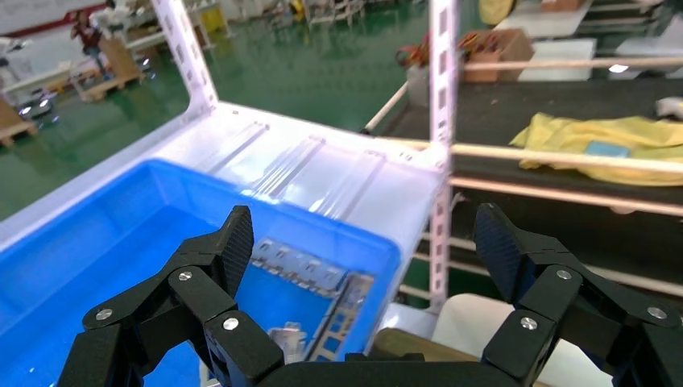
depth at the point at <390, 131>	49 inches.
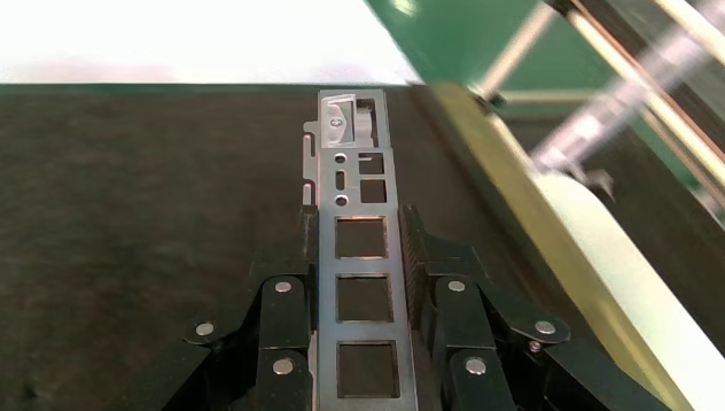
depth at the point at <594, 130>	20 inches.
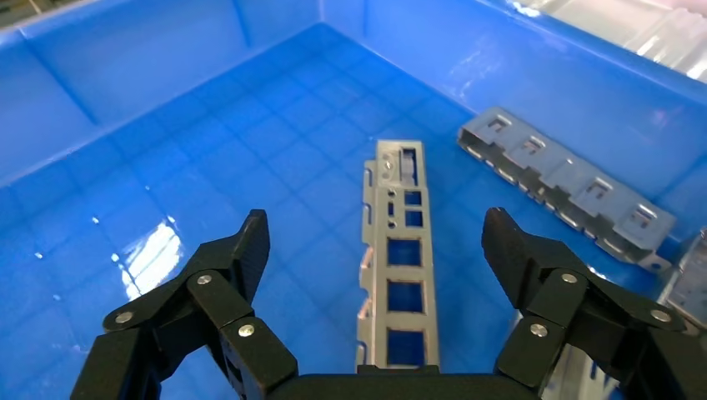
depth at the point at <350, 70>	11 inches.
